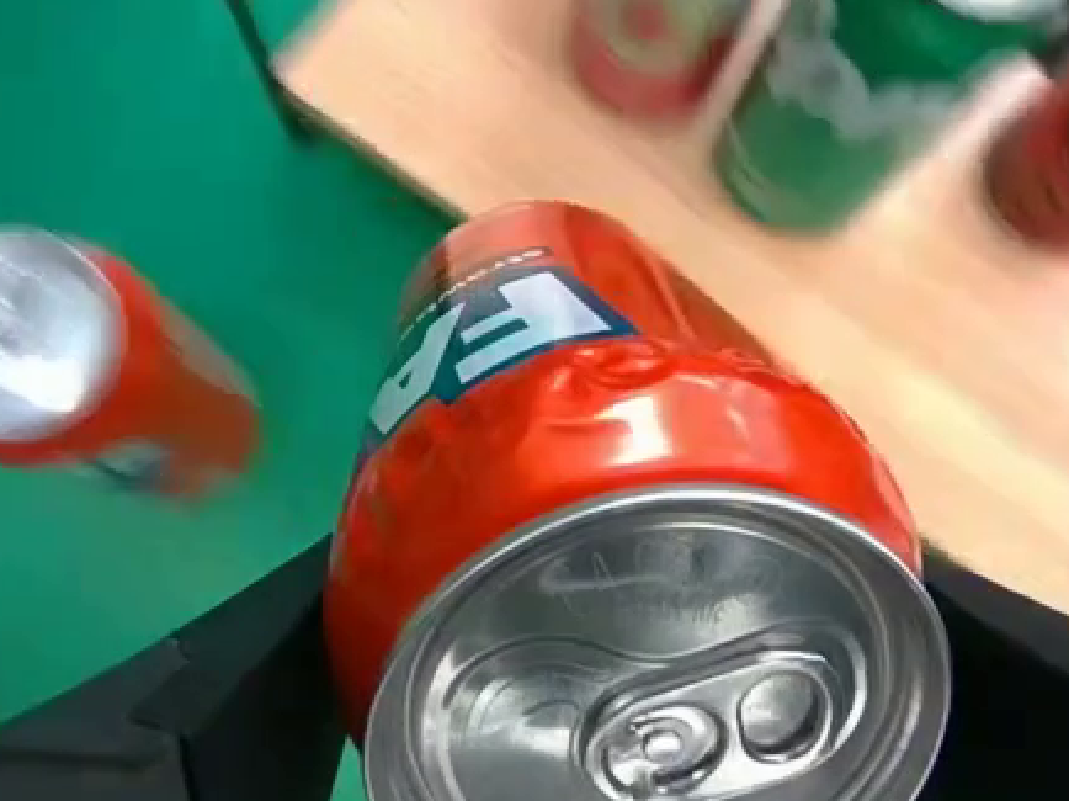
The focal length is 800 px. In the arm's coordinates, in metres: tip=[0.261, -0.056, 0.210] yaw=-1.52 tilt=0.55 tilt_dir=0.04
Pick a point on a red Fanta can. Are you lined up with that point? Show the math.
Red Fanta can: at (629, 568)
Spot straight below the gripper: (628, 571)
Offset right in the image ≈ -0.005 m
Offset up in the image ≈ -0.001 m
Image right, in the arm's axes = (cos(yaw), sin(yaw)) = (cos(-1.52), sin(-1.52)) = (0.051, -0.999)
Image up, in the arm's axes = (-sin(yaw), cos(yaw)) = (0.999, 0.051)
Move = offset right × image right + offset up × image up = -0.005 × (0.051, -0.999) + (-0.001) × (0.999, 0.051) = (-0.001, 0.005) m
Target = tip + move = (0.261, -0.056) + (-0.001, 0.005) = (0.260, -0.051) m
Distance to move = √((-0.001)² + 0.005²) = 0.005 m
Lined up (within 0.02 m)? 0.005 < 0.02, so yes
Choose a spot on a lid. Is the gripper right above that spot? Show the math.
Lid: at (666, 703)
Spot straight below the gripper: (628, 571)
Offset right in the image ≈ -0.001 m
Offset up in the image ≈ -0.012 m
Image right, in the arm's axes = (cos(yaw), sin(yaw)) = (cos(-1.52), sin(-1.52)) = (0.051, -0.999)
Image up, in the arm's axes = (-sin(yaw), cos(yaw)) = (0.999, 0.051)
Move = offset right × image right + offset up × image up = -0.001 × (0.051, -0.999) + (-0.012) × (0.999, 0.051) = (-0.012, 0.000) m
Target = tip + move = (0.261, -0.056) + (-0.012, 0.000) = (0.249, -0.056) m
Distance to move = √((-0.012)² + 0.000²) = 0.012 m
Lined up (within 0.02 m)? 0.012 < 0.02, so yes
